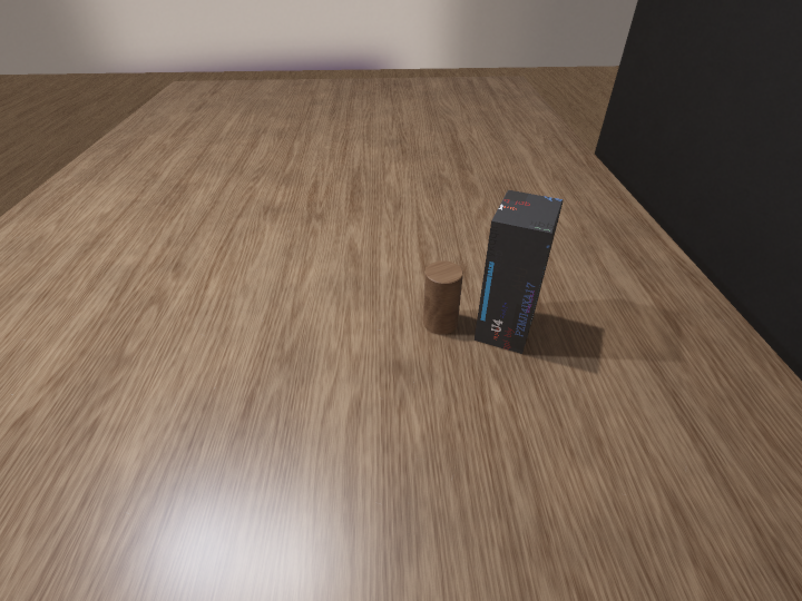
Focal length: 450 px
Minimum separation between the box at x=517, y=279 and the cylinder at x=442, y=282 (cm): 1.9 cm
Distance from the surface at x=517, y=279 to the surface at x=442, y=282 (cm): 5.9 cm
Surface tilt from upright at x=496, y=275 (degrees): 0°
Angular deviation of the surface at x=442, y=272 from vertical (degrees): 90°
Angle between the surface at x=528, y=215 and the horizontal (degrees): 0°
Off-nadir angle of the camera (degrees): 50°
